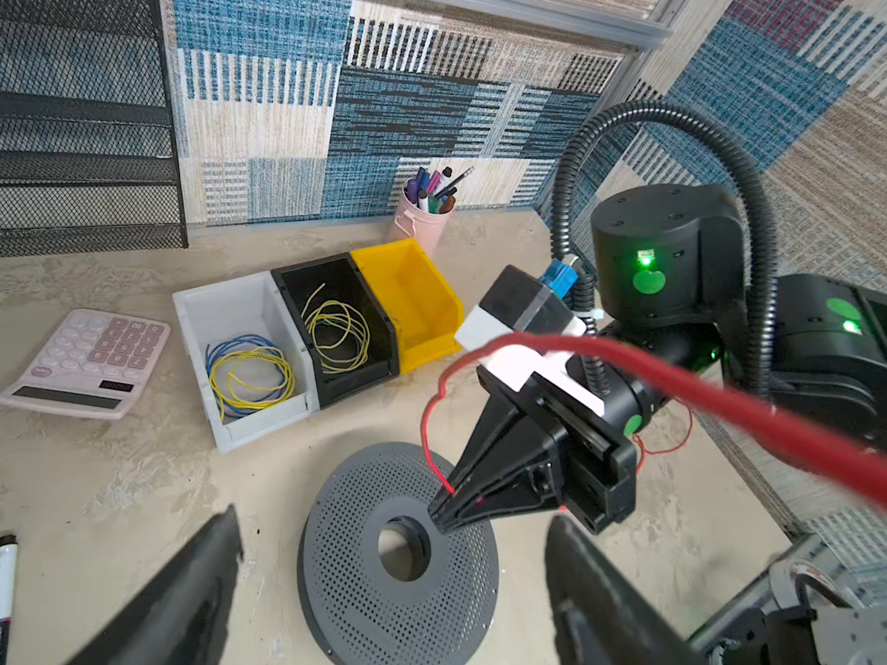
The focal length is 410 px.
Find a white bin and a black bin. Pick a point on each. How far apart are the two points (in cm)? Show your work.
White bin: pixel (228, 308), depth ≈ 54.7 cm
Black bin: pixel (335, 273), depth ≈ 61.0 cm
Offset in the image plane ≈ 14.1 cm
Depth offset = 61.0 − 54.7 = 6.3 cm
Straight-line distance = √(offset in the image plane² + depth offset²) = √(14.1² + 6.3²) = 15.4 cm
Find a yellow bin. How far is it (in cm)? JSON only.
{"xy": [417, 298], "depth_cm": 68.8}
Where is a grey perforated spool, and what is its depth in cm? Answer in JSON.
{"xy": [397, 631], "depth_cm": 37.2}
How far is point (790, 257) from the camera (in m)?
0.624
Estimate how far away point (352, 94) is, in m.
0.642
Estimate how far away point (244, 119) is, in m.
0.606
